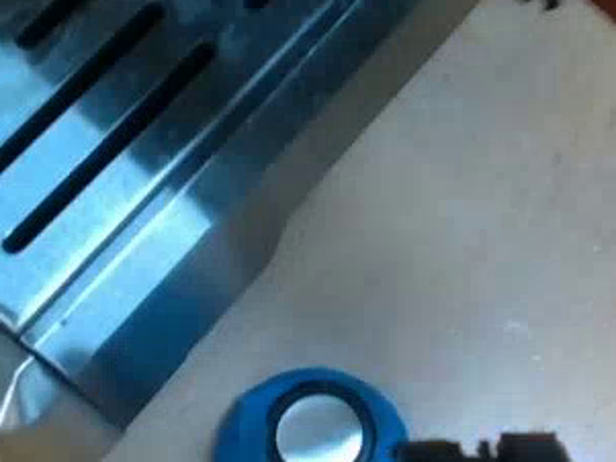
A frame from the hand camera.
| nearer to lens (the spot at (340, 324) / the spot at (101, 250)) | the spot at (101, 250) |
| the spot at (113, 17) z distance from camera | 301 mm |
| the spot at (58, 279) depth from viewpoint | 282 mm |
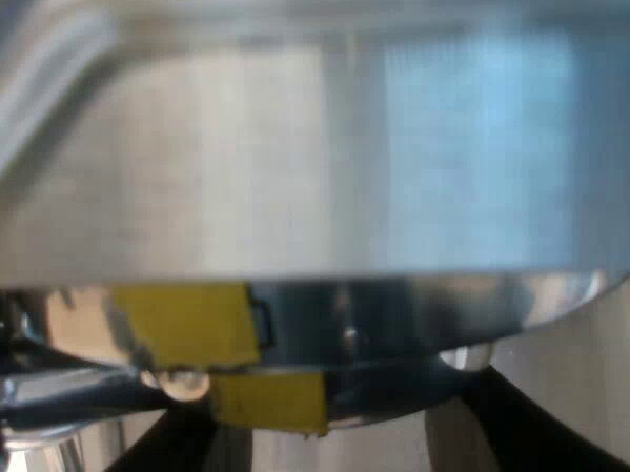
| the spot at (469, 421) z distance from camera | 84 mm |
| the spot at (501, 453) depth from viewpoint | 74 mm |
